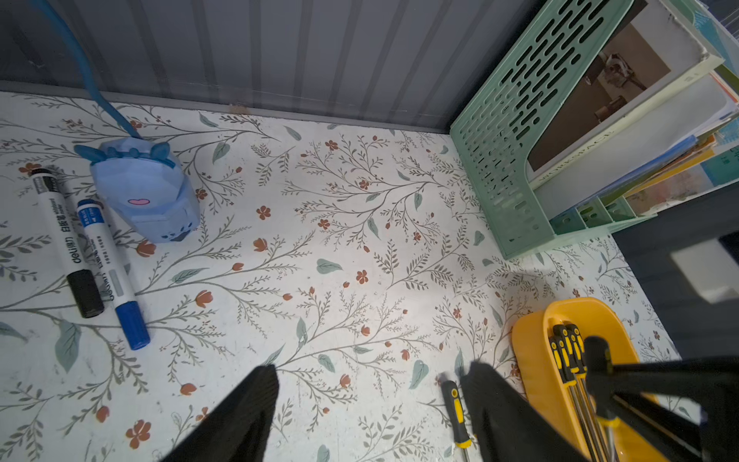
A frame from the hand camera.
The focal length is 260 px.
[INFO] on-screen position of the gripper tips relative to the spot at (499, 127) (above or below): below
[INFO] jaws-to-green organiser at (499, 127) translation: 7.9in to the right, then 1.6in up, then 14.3in forward
